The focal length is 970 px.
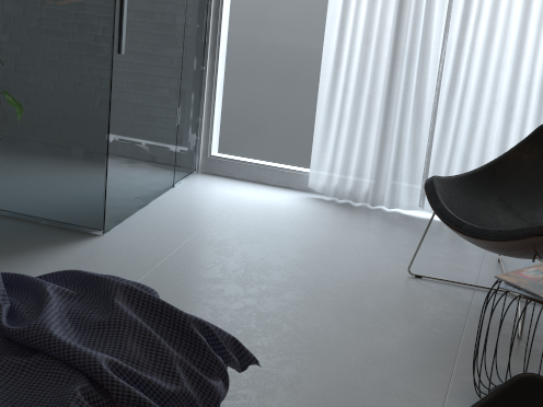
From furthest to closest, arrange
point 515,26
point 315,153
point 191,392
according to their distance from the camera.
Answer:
point 315,153
point 515,26
point 191,392

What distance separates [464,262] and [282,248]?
85cm

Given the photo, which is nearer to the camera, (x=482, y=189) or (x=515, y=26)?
(x=482, y=189)

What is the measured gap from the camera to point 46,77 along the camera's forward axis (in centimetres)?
425

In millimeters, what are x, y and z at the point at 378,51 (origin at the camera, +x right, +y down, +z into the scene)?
(542, -773, 4926)

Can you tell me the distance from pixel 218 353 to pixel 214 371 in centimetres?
9

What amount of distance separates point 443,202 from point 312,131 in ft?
4.64

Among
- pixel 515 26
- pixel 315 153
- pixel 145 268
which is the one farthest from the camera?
pixel 315 153

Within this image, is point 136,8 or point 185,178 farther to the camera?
point 185,178

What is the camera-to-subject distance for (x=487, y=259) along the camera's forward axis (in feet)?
15.0

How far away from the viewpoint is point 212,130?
17.7ft

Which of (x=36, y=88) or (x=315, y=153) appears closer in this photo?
(x=36, y=88)

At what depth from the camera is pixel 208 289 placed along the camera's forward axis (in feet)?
12.9

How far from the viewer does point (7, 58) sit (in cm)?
429

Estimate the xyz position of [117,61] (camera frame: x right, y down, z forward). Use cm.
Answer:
(-67, -62, 419)

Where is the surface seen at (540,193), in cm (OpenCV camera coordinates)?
(118, -5, 428)

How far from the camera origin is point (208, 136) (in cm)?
541

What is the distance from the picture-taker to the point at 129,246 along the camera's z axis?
429cm

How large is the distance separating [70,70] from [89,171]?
0.46 metres

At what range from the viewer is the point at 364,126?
5.08 m

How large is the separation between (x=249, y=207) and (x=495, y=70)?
4.62 feet

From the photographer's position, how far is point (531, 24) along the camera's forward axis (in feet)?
15.5

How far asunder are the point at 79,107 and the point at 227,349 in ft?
7.14
